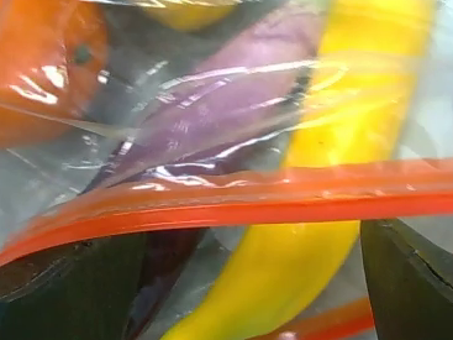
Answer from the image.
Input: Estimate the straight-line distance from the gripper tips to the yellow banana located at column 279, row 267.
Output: 0.018 meters.
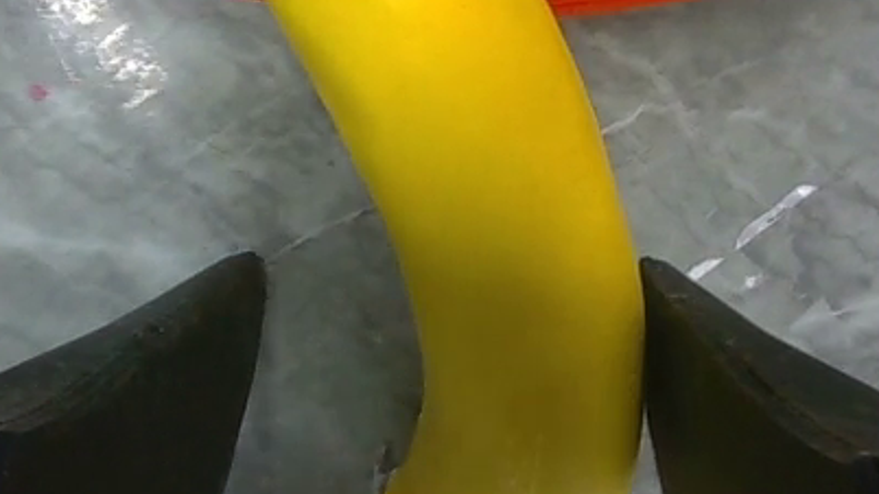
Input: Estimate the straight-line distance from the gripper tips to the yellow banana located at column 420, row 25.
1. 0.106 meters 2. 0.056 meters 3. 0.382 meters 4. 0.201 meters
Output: 2
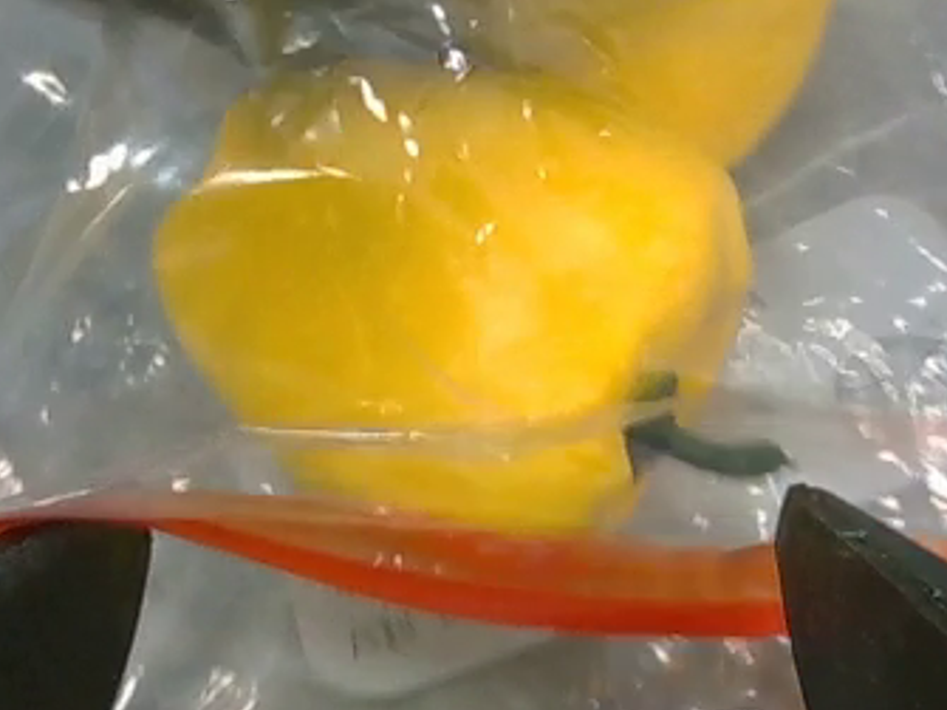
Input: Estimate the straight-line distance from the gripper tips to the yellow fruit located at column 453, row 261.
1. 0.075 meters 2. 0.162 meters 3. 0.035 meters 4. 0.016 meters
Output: 3
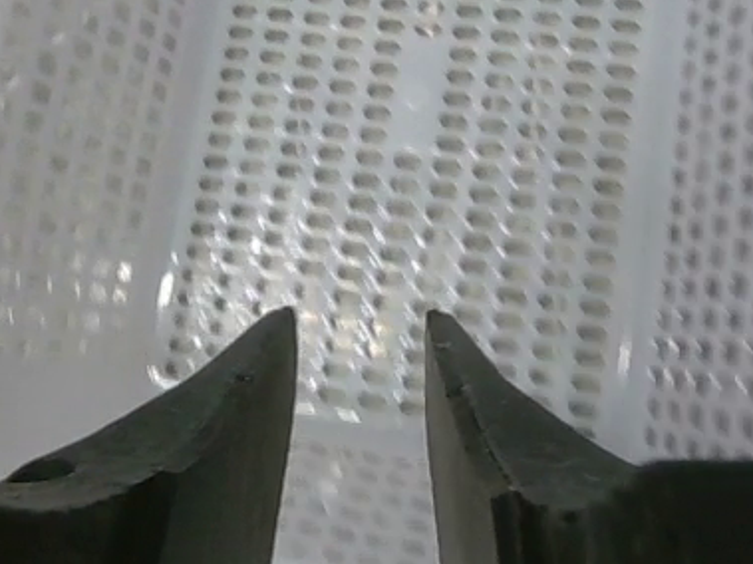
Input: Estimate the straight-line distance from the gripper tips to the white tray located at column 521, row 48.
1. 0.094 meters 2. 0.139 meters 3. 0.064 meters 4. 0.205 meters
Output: 4
